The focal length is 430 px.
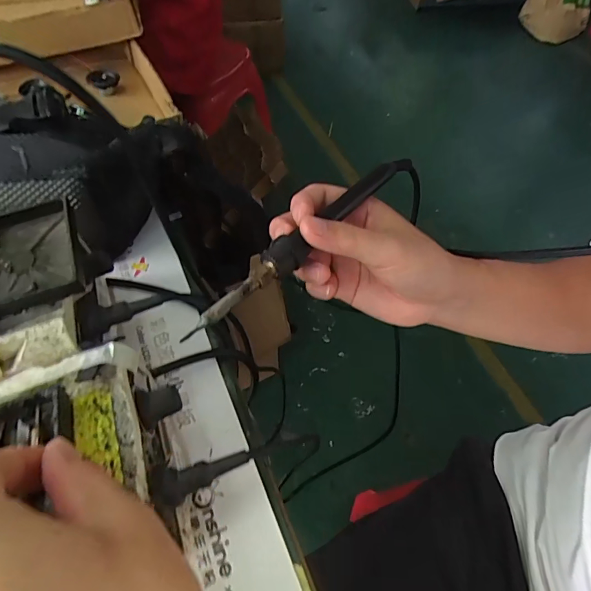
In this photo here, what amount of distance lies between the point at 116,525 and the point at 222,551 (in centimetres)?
14.9

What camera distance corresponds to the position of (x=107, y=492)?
152 mm

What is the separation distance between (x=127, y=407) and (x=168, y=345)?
0.407 ft

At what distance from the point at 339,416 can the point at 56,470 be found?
37.12 inches

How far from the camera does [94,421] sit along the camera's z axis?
0.684ft

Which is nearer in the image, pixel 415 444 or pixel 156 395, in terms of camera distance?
pixel 156 395

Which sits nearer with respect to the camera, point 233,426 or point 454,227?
point 233,426

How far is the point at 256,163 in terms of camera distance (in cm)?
76.1

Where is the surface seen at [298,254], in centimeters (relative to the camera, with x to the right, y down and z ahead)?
(0.2, -2.5, 26.0)

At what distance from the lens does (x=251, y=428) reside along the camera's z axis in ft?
0.980

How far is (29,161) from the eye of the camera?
1.033 ft

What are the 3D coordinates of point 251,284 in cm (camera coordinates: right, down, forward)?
(-2.6, -0.6, 25.1)

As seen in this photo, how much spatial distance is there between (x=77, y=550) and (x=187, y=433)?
0.184 metres

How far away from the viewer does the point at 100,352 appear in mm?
225

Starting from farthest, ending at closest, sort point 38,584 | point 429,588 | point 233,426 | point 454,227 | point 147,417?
point 454,227
point 429,588
point 233,426
point 147,417
point 38,584

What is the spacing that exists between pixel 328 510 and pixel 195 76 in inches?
41.09

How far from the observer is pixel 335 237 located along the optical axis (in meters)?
0.259

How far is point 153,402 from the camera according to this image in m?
0.249

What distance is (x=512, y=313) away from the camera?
0.327m

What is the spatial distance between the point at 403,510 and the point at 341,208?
29.7 centimetres

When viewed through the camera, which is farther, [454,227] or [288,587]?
[454,227]

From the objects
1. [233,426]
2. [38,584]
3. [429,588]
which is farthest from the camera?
[429,588]

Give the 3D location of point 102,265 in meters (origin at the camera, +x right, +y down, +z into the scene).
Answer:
(-0.134, -0.021, 0.300)
